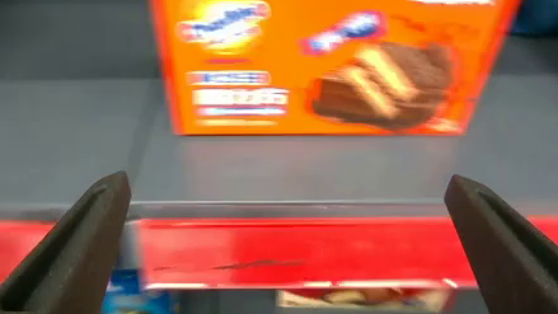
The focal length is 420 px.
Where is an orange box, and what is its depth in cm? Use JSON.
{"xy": [309, 52], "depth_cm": 22.4}
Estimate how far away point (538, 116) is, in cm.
27.3
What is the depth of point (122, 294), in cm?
53.8
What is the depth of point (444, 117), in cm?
25.1
